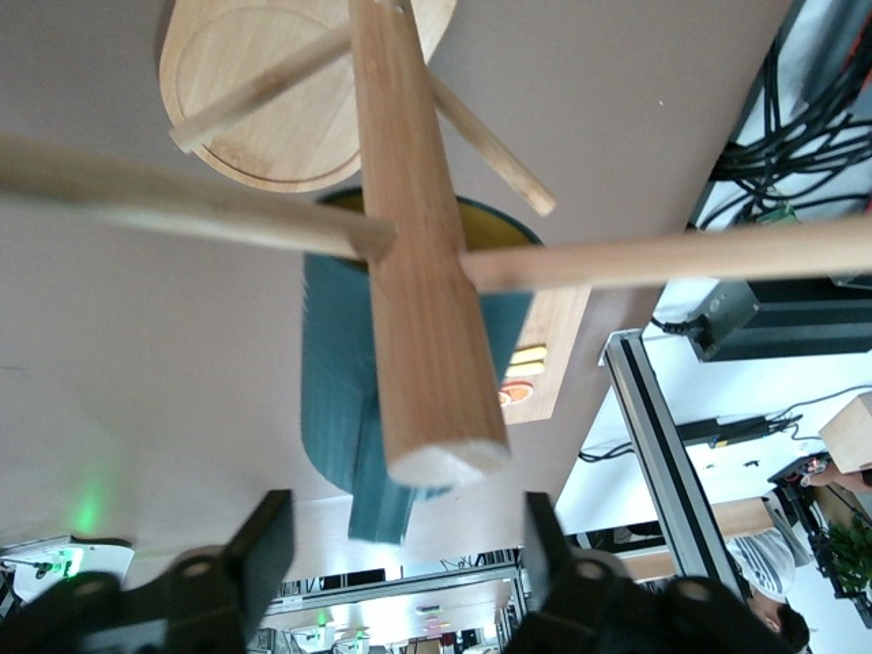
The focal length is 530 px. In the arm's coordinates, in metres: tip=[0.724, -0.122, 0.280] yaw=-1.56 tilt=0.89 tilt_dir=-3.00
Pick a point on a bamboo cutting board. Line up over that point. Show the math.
Bamboo cutting board: at (294, 146)
Where the gripper would land: (405, 515)
Offset right in the picture ≈ -0.045 m
Offset up in the picture ≈ -0.050 m (measured parallel to the ground, though from here the point appears above the landing spot)
Picture right, in the arm's axes = (cos(yaw), sin(yaw)) = (cos(-1.56), sin(-1.56)) = (0.011, -1.000)
Picture up, in the arm's axes = (-sin(yaw), cos(yaw)) = (1.000, 0.011)
Move = offset right × picture right + offset up × picture up = -0.045 × (0.011, -1.000) + (-0.050) × (1.000, 0.011) = (-0.050, 0.044) m
New position = tip + move = (0.724, -0.122) + (-0.050, 0.044) = (0.674, -0.078) m
Length of the move = √((-0.050)² + 0.044²) = 0.067 m
Lined up already (within 0.02 m)? 0.067 ≥ 0.02, so no
